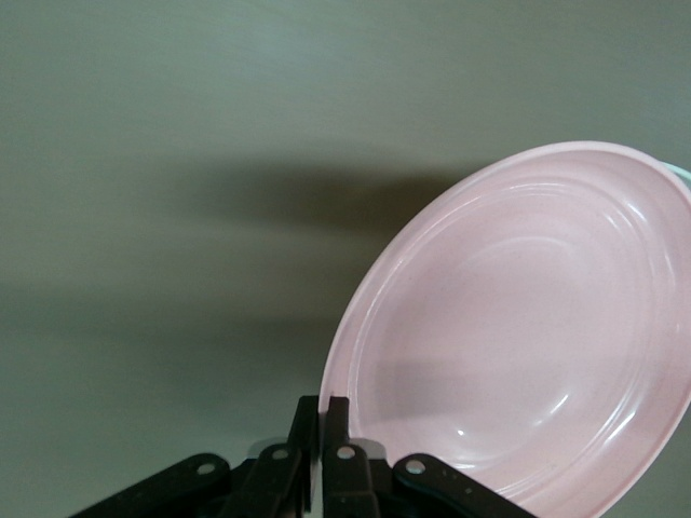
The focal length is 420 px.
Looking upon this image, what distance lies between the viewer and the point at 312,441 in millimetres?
133

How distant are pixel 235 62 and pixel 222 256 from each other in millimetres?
103

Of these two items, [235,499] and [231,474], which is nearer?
[235,499]

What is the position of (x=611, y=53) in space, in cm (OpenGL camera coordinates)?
(13.8, 11.1, -21.8)

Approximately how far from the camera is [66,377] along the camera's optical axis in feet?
0.849

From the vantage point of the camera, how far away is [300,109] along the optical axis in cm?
21.6

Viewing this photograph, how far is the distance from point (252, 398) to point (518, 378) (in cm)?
17.2

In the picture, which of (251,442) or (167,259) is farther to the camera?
(251,442)

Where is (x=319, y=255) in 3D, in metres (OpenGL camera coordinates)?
(-0.017, 0.005, -0.245)

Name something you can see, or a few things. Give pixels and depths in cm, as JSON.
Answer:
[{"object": "pink plate", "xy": [528, 335], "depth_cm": 17.6}]

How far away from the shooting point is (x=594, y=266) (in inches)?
6.60

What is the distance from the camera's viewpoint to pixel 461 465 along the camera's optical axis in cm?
19.1

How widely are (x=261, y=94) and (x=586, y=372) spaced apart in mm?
204

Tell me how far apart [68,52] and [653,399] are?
31.7 centimetres

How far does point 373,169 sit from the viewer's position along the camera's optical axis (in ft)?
0.755

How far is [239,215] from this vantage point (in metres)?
0.233

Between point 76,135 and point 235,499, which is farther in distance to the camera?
point 76,135

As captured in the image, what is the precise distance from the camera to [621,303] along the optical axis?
175 millimetres
